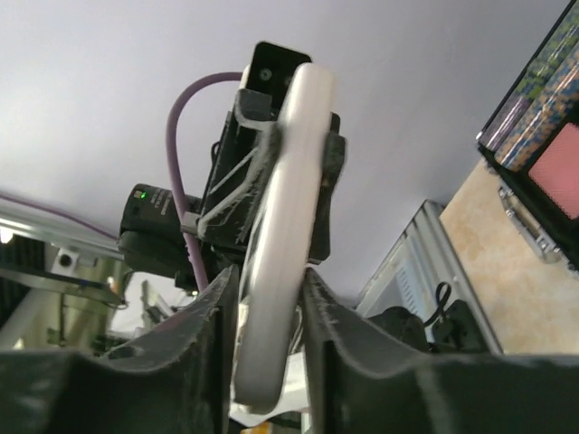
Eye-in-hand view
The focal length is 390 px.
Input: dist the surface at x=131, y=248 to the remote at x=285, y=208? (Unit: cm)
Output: about 18.4 cm
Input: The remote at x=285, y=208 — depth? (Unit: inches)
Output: about 5.2 in
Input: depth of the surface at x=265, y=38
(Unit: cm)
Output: about 52.4 cm
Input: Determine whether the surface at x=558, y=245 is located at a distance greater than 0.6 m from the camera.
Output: no
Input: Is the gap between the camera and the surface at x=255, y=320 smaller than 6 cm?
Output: no
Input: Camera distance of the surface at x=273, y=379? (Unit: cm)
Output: about 11.2 cm
